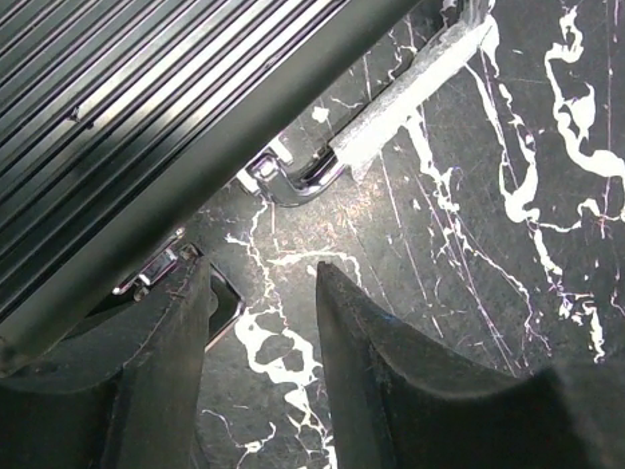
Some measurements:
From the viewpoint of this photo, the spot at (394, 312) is 23.2 cm away.
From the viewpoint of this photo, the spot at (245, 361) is 21.5 cm away.
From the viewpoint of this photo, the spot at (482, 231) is 23.8 cm away.
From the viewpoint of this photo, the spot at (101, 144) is 12.6 cm away.
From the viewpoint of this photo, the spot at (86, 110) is 12.3 cm away.
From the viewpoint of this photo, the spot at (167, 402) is 8.9 cm away.
